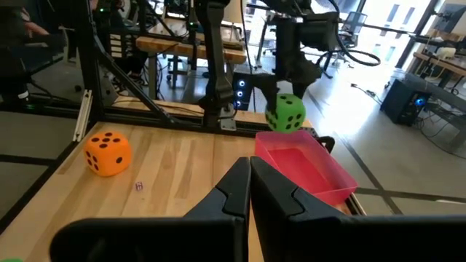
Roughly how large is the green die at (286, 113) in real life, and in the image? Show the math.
Physical size ≈ 9.6 cm
Edges: (266, 113), (305, 113)
Size in the image = 305 - 266 = 39 px
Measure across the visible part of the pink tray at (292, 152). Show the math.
Physical size ≈ 28.3 cm
Edges: (265, 132), (350, 193)
Size in the image = sqrt((350 - 265)^2 + (193 - 132)^2) = 105 px
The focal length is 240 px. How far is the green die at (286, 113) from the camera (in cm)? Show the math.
Distance = focal length * physical size / size in the image = 240 * 9.6 / 39 = 59.1 cm
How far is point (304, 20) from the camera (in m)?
0.486
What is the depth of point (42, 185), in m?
0.516
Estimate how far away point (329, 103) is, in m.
3.364
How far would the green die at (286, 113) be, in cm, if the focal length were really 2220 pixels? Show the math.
Distance = focal length * physical size / size in the image = 2220 * 9.6 / 39 = 546.5 cm
